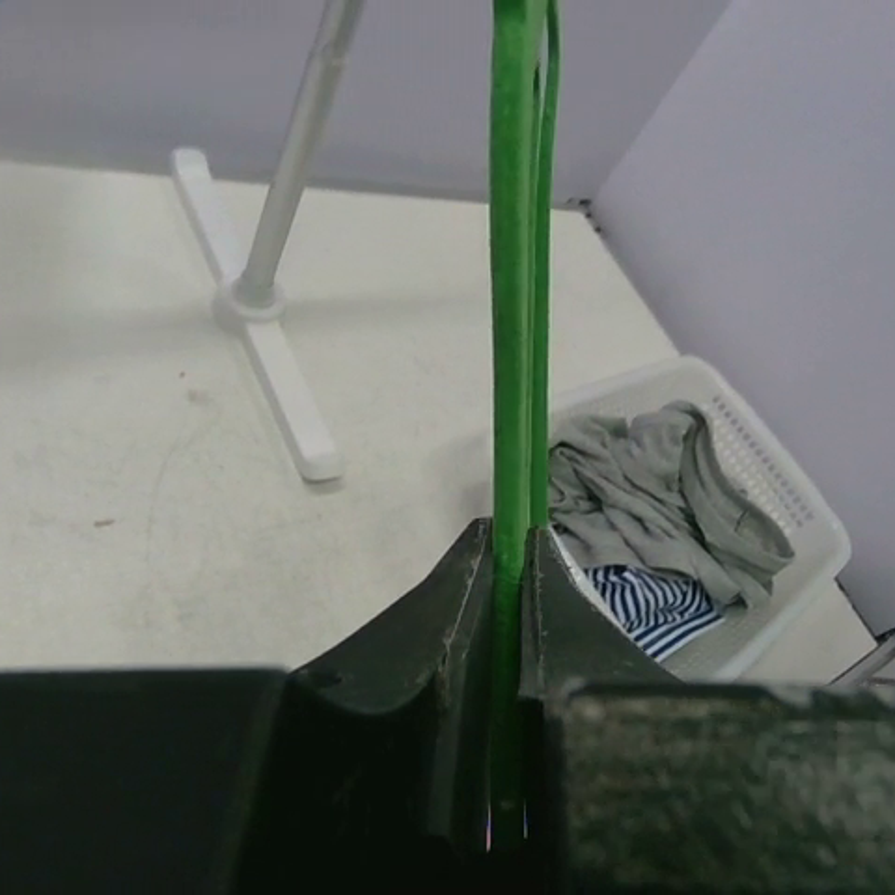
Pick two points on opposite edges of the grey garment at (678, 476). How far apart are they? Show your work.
Real size ≈ 14.1 cm
Edges: (654, 570), (696, 409)
Apparent size = √((696 - 654)² + (570 - 409)²) = 166 px
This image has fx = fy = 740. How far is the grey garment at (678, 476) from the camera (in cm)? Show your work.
Depth = focal length × real size / apparent size = 740 × 14.1 / 166 = 62.9 cm
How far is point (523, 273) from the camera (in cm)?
11.3
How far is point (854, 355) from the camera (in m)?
0.863
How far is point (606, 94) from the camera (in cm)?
93.9
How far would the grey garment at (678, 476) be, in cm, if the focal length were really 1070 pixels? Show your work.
Depth = focal length × real size / apparent size = 1070 × 14.1 / 166 = 90.9 cm
